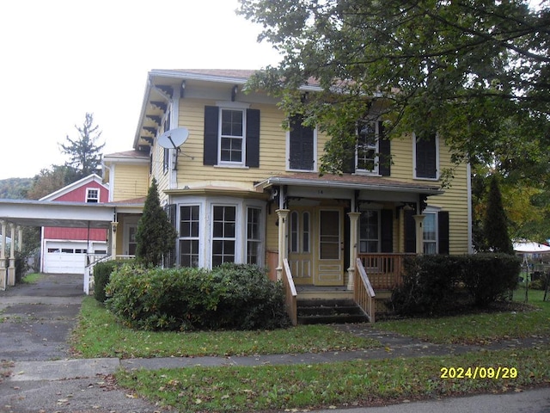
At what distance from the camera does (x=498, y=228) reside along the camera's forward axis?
1722 centimetres

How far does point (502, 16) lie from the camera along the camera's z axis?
329 inches

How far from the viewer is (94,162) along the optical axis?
213ft

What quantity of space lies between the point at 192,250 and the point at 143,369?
660cm

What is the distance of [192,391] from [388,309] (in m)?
8.11

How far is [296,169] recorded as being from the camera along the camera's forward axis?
14.9m

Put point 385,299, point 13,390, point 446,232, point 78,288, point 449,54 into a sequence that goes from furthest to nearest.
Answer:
point 78,288
point 446,232
point 385,299
point 449,54
point 13,390

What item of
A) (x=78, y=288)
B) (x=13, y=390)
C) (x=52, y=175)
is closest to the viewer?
(x=13, y=390)

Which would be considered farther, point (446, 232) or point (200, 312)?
point (446, 232)

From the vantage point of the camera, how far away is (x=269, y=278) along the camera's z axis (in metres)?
13.4

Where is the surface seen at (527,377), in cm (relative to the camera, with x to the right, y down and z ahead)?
(344, 233, 707)

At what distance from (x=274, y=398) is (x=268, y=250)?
27.4 feet

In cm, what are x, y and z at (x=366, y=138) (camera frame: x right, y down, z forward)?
(209, -156, 1186)

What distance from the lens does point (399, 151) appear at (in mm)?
16234

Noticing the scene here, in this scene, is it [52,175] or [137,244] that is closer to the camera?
[137,244]

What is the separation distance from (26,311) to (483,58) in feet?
41.3

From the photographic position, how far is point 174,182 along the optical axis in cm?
1391

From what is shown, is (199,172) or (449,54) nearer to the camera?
(449,54)

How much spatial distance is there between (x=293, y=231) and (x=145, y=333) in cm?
577

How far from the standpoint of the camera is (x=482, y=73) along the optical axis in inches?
361

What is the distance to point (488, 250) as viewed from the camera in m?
17.7

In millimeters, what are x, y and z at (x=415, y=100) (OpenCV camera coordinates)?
(2525, -1907, 9312)

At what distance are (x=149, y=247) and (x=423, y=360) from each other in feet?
25.6
